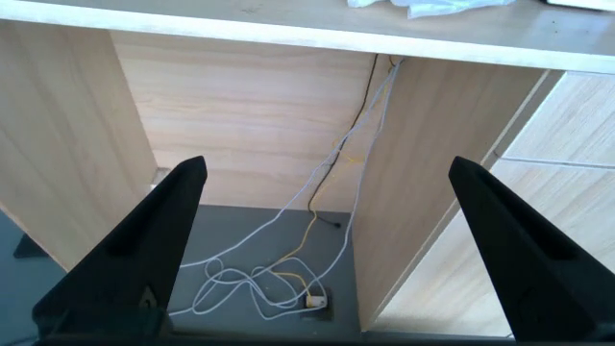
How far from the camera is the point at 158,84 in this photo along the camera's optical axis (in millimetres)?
957

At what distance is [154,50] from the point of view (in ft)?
2.897

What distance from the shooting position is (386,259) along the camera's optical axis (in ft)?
2.890

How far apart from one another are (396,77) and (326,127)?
0.270m

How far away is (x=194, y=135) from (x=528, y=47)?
3.267 feet

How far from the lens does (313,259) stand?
1.249 metres

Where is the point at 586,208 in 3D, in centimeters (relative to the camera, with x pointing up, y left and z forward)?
(-4.1, -41.0, 48.7)

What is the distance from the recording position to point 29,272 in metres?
1.133

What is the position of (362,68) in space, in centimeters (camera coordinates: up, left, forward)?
(30.7, -14.8, 90.2)

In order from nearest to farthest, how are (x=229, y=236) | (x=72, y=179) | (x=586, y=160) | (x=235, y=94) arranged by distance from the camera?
(x=586, y=160) < (x=72, y=179) < (x=235, y=94) < (x=229, y=236)

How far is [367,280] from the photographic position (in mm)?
1060

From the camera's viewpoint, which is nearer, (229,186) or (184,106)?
(184,106)

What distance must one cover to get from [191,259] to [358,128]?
780 millimetres

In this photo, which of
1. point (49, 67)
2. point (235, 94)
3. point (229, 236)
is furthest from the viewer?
point (229, 236)

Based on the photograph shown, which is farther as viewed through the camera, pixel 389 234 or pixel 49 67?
pixel 389 234

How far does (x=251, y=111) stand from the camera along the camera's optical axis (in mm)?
1022

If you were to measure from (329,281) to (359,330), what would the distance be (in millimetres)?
194

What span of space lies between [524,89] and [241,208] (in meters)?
1.147

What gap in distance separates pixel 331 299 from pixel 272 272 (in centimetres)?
23.4

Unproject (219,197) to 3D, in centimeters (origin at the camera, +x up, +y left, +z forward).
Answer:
(-7.4, 37.2, 135.2)

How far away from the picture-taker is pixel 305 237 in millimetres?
1301

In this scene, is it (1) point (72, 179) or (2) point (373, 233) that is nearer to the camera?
(1) point (72, 179)

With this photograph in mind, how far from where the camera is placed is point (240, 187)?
4.275ft
